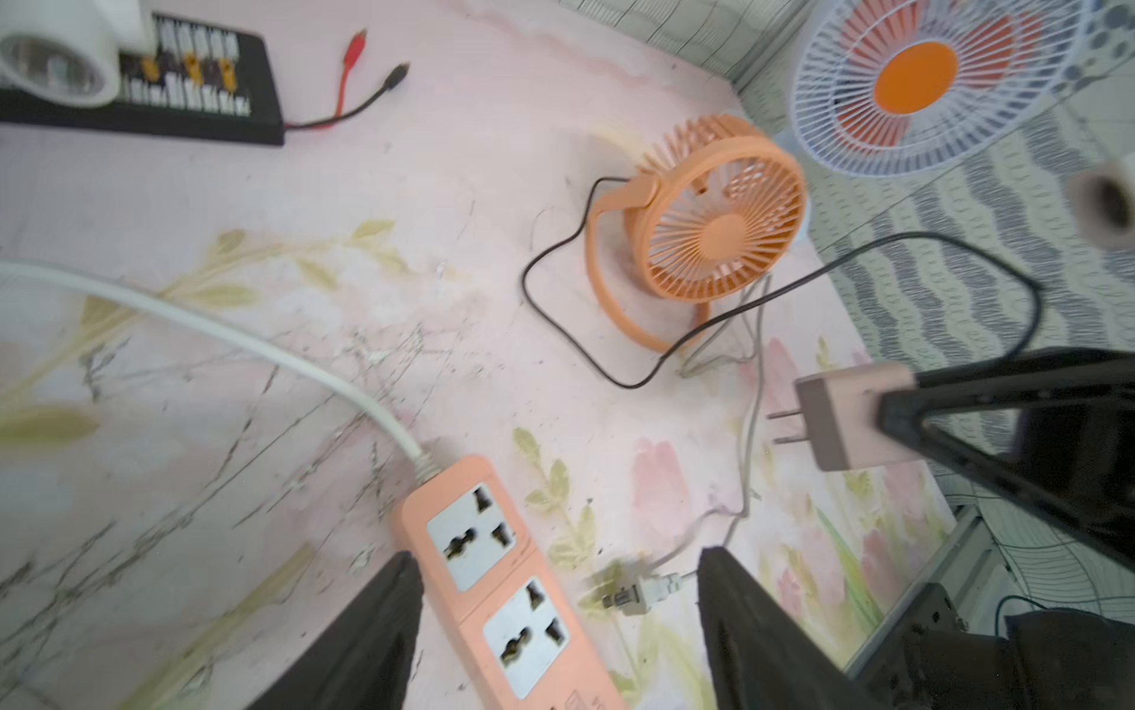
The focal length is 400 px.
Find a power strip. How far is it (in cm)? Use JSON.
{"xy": [494, 593], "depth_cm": 18.4}
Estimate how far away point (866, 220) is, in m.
0.61
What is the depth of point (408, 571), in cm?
8.9
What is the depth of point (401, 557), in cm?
9.0
